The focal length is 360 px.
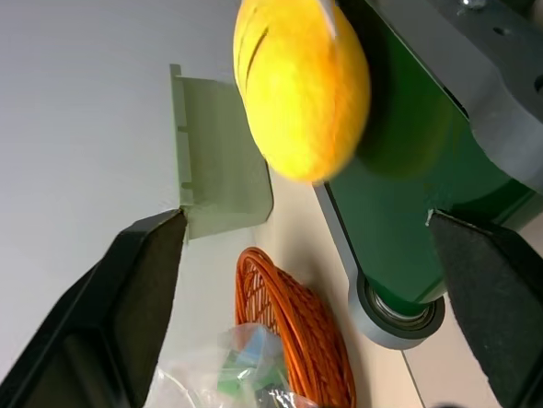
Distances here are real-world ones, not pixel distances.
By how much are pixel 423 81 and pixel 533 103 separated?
0.132 feet

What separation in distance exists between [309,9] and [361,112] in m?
0.034

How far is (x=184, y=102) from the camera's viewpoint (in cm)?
57.1

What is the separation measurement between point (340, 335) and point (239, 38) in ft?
0.910

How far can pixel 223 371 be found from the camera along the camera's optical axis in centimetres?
34.4

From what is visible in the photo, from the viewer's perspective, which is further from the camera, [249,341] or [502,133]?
[249,341]

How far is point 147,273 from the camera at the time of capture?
7.5 centimetres

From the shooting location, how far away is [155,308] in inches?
3.09

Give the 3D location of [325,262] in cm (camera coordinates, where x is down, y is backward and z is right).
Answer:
(5.7, -35.5, 5.3)

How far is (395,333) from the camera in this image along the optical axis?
0.434 feet

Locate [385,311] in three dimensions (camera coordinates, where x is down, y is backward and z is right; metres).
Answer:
(0.041, -0.138, 0.043)

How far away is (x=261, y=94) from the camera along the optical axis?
0.120 metres

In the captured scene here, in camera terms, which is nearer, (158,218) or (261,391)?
(158,218)

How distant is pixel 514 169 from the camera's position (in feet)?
0.230

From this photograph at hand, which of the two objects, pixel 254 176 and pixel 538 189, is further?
pixel 254 176

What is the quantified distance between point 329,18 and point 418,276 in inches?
3.30

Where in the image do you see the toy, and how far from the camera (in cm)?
(303, 74), 10.6 cm

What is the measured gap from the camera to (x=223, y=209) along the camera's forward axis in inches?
20.65
